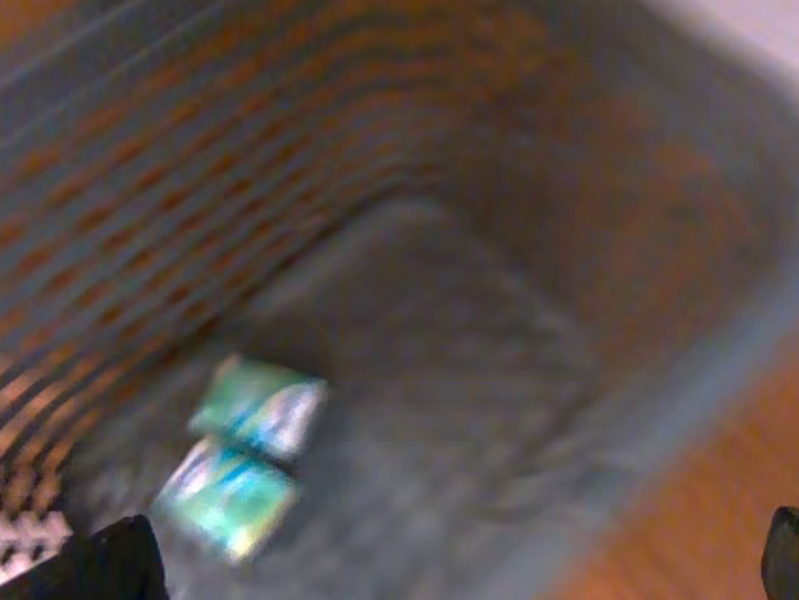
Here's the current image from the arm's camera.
**Question:** Turning the image 90 degrees clockwise, in which half would the green pack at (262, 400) land, bottom or top?
**Answer:** top

**Question:** Bucketing x into two bins where bin 0 is the right half, which does the green pack fall in, column 1 or column 0?
**Answer:** column 1

